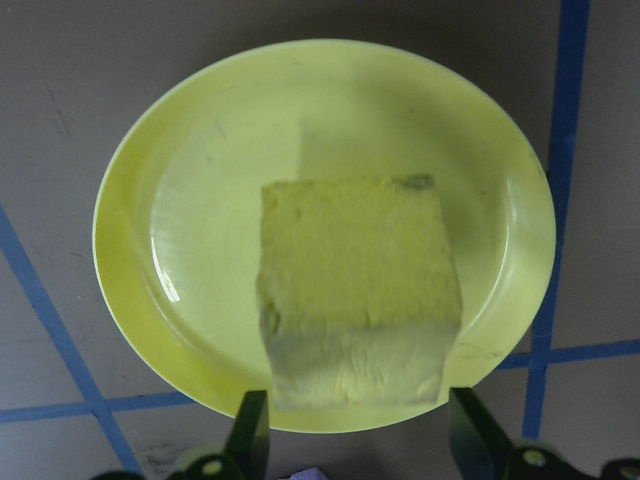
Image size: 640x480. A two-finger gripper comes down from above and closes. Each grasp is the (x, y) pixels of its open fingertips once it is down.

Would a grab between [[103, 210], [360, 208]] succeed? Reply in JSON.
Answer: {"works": false, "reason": "finger_hits_object"}

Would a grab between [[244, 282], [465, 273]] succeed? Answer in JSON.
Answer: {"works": true}

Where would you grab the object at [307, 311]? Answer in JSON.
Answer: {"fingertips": [[235, 278], [474, 266]]}

